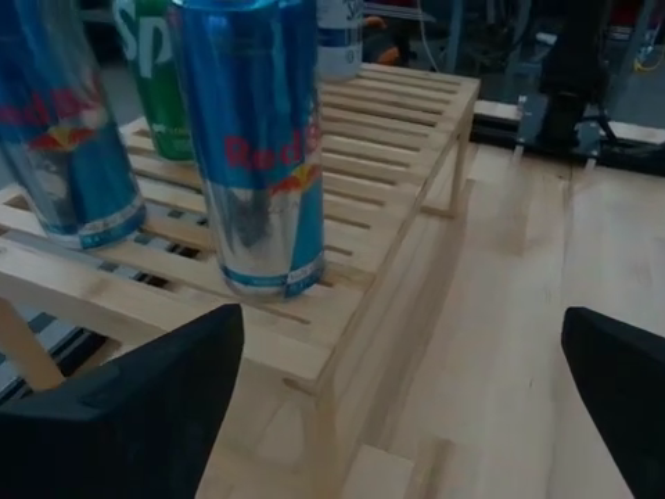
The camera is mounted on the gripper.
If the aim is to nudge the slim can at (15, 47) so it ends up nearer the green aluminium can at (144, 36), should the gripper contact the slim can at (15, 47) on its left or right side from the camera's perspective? Left.
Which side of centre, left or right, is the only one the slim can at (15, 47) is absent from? Right.
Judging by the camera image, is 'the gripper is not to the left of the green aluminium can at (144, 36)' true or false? True.
